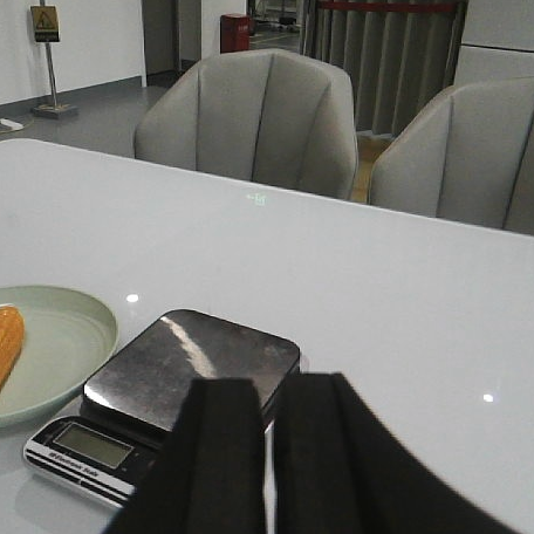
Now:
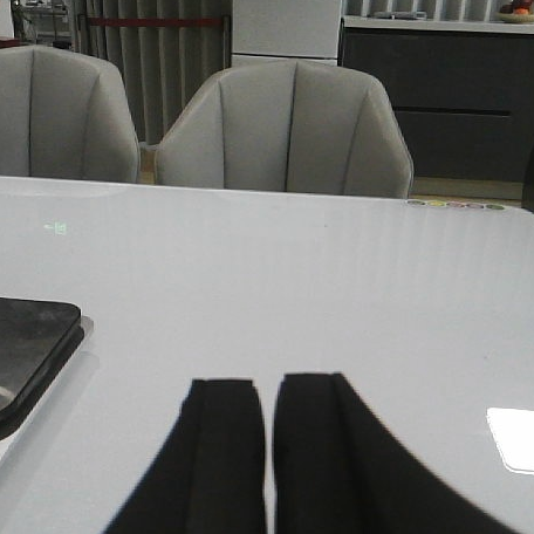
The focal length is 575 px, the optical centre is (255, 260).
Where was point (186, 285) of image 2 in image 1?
[396, 329]
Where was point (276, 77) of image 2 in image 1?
[516, 97]
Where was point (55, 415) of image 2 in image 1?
hidden
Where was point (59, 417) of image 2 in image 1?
hidden
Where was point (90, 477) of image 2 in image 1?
hidden
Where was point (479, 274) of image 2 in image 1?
out of view
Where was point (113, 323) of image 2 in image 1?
[324, 360]
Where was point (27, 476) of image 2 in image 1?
hidden
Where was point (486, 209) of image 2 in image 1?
out of view
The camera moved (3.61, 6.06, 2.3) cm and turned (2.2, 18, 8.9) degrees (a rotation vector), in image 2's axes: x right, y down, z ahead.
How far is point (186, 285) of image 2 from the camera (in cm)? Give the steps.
Match in image 1: (396, 329)
Lens distortion: small
Without the rotation = (396, 329) rotated by (-2.2, -18, -8.9) degrees = (224, 341)
Parallax in y = 341 - 285 = 56 px
Pixels from centre = 341 - 260 = 81 px
Depth = (focal length · move down - pixels from centre · move ahead) / parallax = (575 · 6.06 - 81 · 2.3) / 56 = (3484.5 - 186.3) / 56 = 3298.2 / 56 = 58.9 cm
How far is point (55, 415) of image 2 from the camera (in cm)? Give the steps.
Match in image 1: hidden, so can't triangulate
Depth ≈ 39.4 cm
